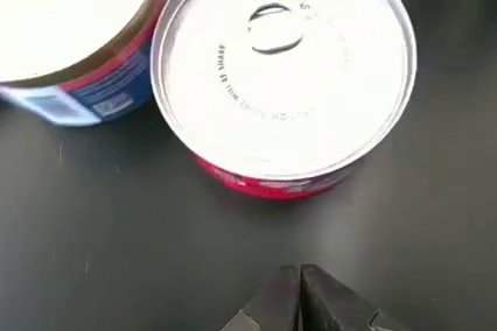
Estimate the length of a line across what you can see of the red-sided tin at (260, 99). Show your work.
Real span ≈ 7.0 cm
Opposite edges: (156, 99), (408, 99)
Span in the image = 408 - 156 = 252 px
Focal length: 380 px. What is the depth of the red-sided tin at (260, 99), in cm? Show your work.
Depth = focal length × real span / span in the image = 380 × 7.0 / 252 = 10.6 cm
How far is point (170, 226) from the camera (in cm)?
14.4
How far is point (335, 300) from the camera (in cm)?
8.0
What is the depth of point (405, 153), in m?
0.146
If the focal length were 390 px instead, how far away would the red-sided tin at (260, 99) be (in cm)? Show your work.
Depth = focal length × real span / span in the image = 390 × 7.0 / 252 = 10.8 cm
